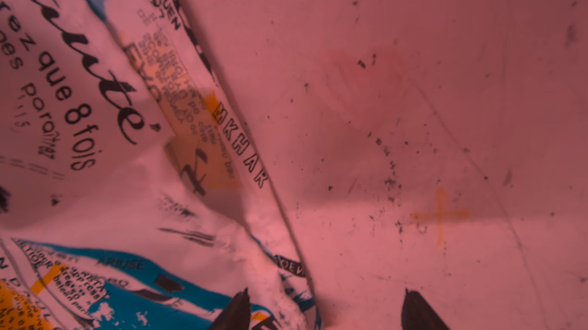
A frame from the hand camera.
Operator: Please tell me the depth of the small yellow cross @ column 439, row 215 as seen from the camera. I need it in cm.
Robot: 11.9
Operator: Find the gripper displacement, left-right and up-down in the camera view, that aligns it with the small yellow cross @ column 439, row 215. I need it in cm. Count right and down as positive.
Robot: +5.3, -1.2
